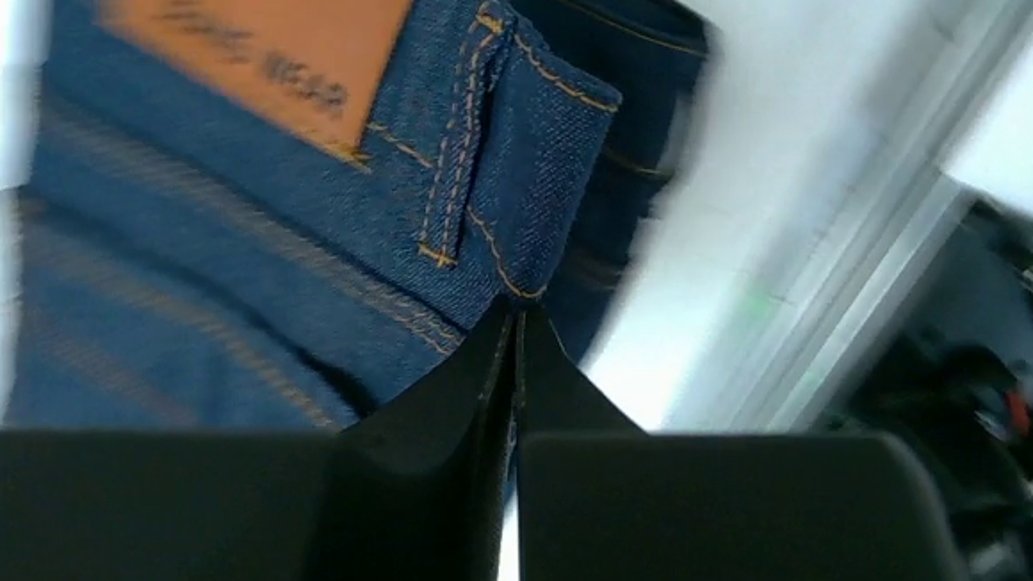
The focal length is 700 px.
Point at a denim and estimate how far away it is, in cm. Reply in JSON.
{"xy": [504, 170], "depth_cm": 20.5}
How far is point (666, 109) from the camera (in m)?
0.22
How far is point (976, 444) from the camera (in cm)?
23.1
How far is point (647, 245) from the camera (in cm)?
24.4
